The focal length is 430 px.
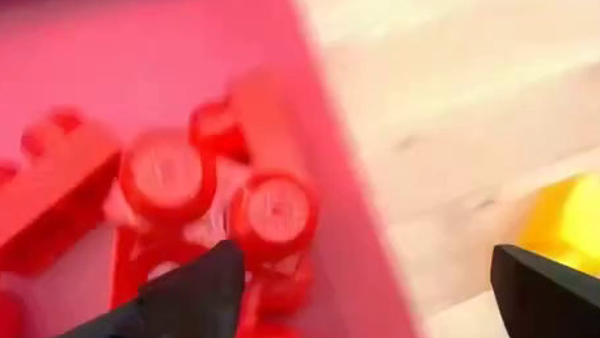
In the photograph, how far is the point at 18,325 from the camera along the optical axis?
175 millimetres

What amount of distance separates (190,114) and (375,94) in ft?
0.313

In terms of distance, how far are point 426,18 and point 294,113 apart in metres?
0.098

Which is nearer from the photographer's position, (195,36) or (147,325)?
(147,325)

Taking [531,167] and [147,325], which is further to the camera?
[531,167]

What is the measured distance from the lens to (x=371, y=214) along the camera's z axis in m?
0.209

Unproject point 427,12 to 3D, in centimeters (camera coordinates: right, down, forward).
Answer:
(7.4, -9.0, 24.6)

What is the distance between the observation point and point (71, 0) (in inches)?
8.63

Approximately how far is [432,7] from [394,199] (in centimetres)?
11.8

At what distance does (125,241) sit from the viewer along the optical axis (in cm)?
16.2

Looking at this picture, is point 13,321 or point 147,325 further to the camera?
point 13,321

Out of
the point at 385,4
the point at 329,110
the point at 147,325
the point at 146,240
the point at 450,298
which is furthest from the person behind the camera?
the point at 385,4

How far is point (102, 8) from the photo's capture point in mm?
223

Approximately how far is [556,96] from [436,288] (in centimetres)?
13.5

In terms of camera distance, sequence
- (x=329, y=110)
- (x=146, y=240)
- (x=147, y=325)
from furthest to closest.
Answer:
1. (x=329, y=110)
2. (x=146, y=240)
3. (x=147, y=325)

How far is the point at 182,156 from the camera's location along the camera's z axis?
0.526ft

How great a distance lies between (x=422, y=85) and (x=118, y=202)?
162 millimetres

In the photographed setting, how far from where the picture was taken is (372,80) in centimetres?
23.0

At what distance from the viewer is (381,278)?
200 millimetres

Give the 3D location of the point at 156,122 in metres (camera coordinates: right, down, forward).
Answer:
(-0.068, -0.022, 0.211)

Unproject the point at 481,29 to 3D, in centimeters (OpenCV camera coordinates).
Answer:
(10.6, -8.2, 24.6)

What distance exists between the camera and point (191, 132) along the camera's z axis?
7.55 inches
